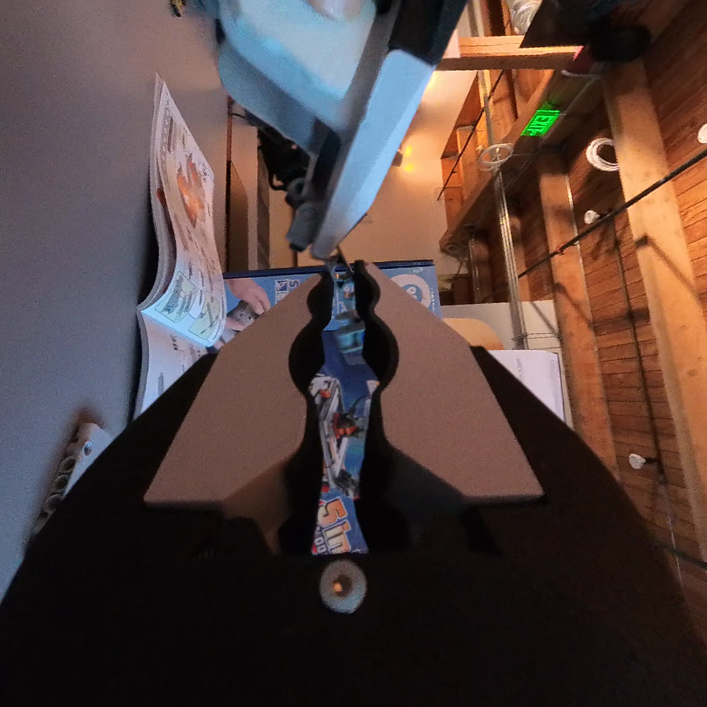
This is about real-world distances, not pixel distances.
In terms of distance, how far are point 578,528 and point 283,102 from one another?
153 mm

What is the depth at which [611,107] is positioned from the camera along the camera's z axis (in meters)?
3.129

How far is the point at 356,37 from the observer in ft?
0.337

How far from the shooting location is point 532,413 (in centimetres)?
8.1

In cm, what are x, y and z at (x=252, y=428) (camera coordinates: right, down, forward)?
(-1.9, 1.3, 7.8)

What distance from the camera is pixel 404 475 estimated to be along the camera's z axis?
7.2 cm

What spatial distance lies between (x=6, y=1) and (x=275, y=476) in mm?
218

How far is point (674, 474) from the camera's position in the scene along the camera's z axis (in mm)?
3393

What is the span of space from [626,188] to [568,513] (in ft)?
12.895

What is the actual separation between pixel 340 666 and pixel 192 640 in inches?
0.67

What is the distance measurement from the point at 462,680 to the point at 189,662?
30 mm

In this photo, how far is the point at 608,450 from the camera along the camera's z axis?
13.388ft

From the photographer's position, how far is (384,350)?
100 millimetres

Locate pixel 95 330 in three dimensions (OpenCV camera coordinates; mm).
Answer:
(-135, -13, 207)

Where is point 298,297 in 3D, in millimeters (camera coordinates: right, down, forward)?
(-16, -17, 115)

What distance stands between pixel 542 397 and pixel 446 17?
531 millimetres

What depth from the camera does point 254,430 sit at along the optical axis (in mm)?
77

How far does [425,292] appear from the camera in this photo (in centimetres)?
38.0
